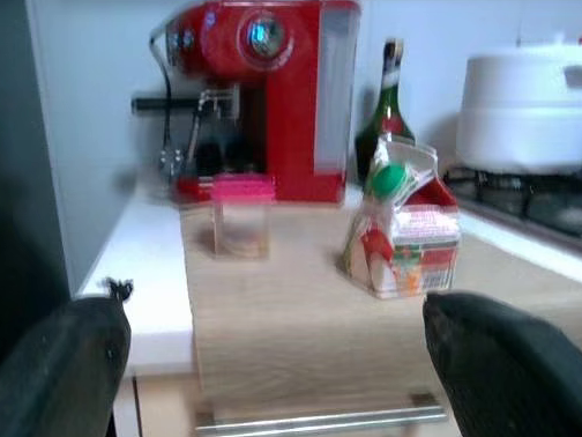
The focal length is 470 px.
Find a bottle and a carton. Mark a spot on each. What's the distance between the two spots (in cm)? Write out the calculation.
Bottle: pixel (387, 93), depth ≈ 76.5 cm
Carton: pixel (401, 238), depth ≈ 35.4 cm
Difference in the image plane ≈ 28.2 cm
Depth difference = 76.5 - 35.4 = 41.1 cm
Total distance = √(difference in the image plane² + depth difference²) = √(28.2² + 41.1²) = 49.8 cm
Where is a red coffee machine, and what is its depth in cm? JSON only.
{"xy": [263, 97], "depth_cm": 64.5}
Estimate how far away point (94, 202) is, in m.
0.893
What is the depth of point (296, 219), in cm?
63.8
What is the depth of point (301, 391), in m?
0.382
